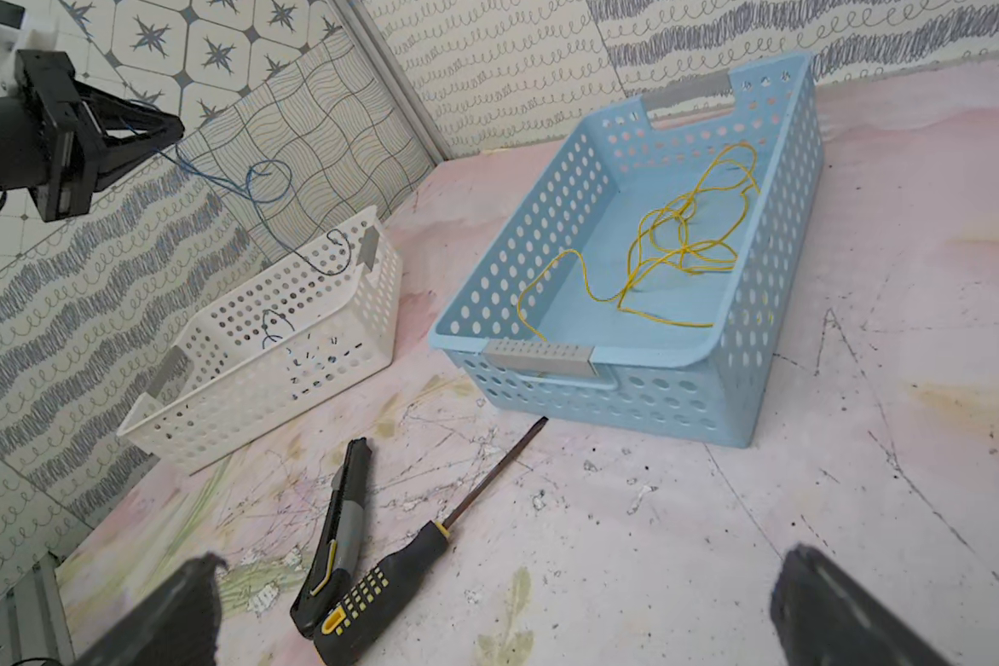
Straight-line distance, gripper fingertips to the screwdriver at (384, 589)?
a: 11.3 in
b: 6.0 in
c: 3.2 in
a: 11.3 in
